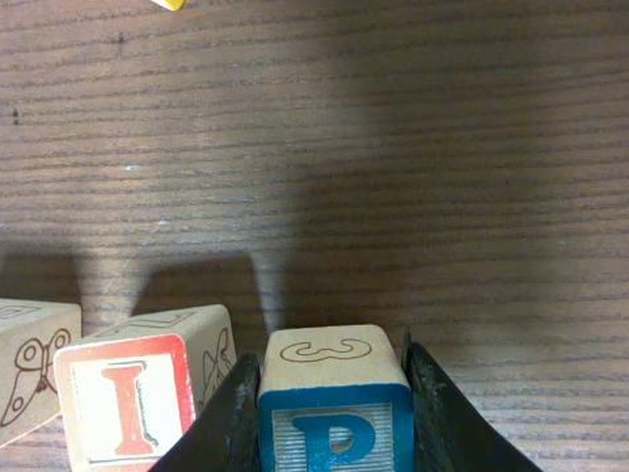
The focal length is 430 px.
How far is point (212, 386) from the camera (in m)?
0.099
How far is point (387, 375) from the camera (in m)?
0.083
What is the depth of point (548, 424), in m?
0.111
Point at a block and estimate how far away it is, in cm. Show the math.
Location: (334, 393)
Edges: (258, 398), (410, 398)
Size in pixels = 410 - 258 = 152 px
True size ≈ 2.9 cm
Depth = focal length × true size / size in pixels = 430 × 2.9 / 152 = 8.2 cm
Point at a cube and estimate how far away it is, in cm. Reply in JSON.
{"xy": [142, 373], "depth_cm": 8.9}
